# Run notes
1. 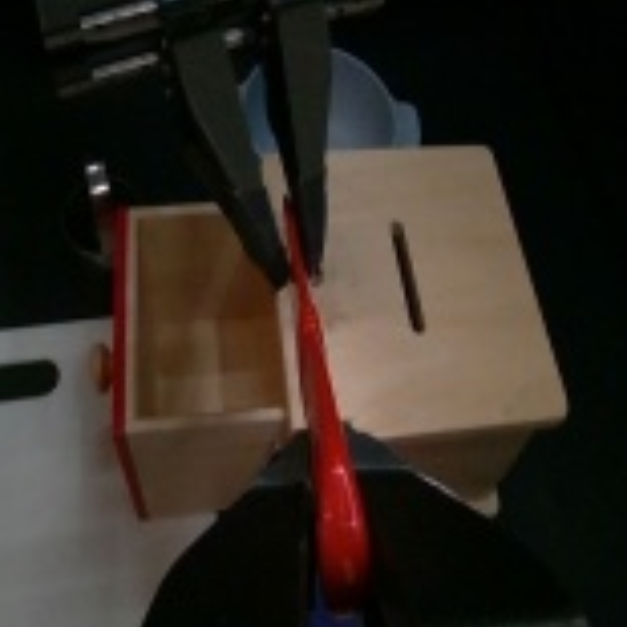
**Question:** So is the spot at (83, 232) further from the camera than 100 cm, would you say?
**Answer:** no

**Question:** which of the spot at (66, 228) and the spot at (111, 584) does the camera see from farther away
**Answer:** the spot at (66, 228)

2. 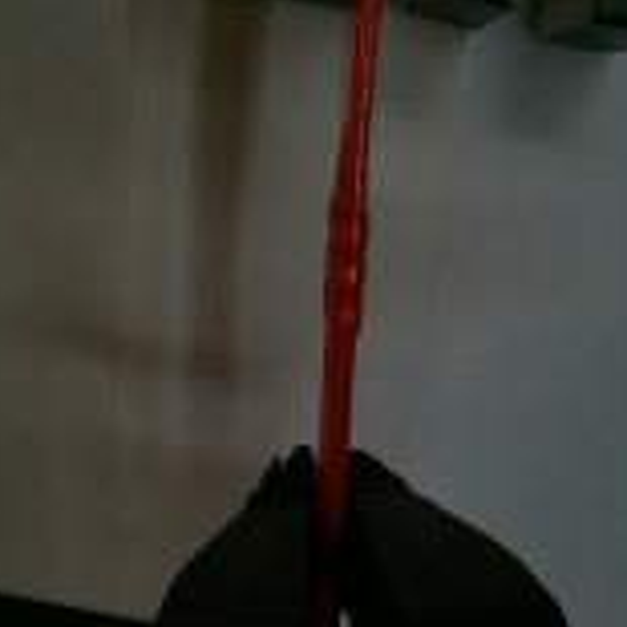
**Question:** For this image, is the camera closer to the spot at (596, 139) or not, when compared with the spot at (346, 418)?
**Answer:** no

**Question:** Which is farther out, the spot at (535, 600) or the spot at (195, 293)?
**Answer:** the spot at (195, 293)

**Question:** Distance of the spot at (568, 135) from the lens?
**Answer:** around 18.2 cm

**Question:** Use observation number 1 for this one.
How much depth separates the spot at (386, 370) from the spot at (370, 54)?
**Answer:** around 34.0 cm

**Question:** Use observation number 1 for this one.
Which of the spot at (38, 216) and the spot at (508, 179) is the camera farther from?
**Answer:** the spot at (508, 179)

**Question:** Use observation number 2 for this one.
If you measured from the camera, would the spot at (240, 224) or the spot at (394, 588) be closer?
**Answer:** the spot at (394, 588)

